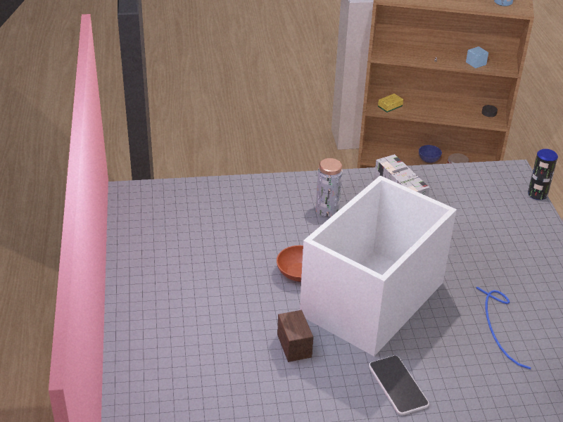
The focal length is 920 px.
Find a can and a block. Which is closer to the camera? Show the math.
Can: at (542, 174), depth ≈ 238.1 cm
Block: at (295, 335), depth ≈ 193.2 cm
Compare the depths: 193.2 < 238.1
Answer: block
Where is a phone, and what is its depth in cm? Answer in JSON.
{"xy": [398, 385], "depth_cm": 190.9}
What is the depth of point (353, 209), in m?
2.052
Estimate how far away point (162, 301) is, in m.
2.096
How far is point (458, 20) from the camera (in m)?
3.483
